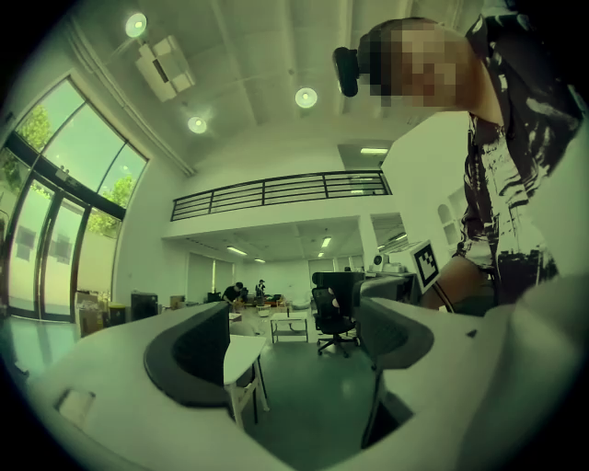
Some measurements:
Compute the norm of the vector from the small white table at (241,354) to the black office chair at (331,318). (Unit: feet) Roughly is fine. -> 6 ft
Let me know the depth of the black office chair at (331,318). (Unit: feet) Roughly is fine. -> 7 ft
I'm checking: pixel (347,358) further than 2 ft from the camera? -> yes
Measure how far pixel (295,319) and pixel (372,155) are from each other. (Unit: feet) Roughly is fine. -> 22 ft
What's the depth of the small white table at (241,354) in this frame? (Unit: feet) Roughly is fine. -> 2 ft
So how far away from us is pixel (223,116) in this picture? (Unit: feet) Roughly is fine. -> 12 ft
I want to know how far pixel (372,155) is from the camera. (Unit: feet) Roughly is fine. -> 17 ft
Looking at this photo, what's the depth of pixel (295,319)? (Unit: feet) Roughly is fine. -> 8 ft
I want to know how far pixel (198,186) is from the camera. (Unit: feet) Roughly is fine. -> 13 ft
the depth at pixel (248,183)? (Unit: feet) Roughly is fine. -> 12 ft
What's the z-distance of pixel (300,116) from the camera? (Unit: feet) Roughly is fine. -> 14 ft
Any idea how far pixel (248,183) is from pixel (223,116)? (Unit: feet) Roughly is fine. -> 10 ft
